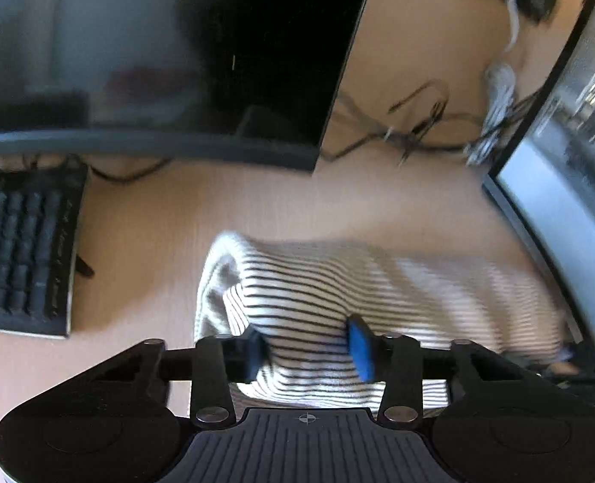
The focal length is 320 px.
The range from the camera to the surface at (x=413, y=413) is 0.058 metres.
The camera sees the surface at (x=454, y=167) at a depth of 0.488 metres.
Measured from the camera, the surface at (x=556, y=73) is 0.295 metres away.
When the surface at (x=454, y=70) and the surface at (x=66, y=86) are compared by camera distance, the farther is the surface at (x=454, y=70).
Along the camera's viewing axis, the surface at (x=343, y=115) is 0.414 metres out.
Relative to the camera, the surface at (x=287, y=167) sits at a depth of 0.214 metres.
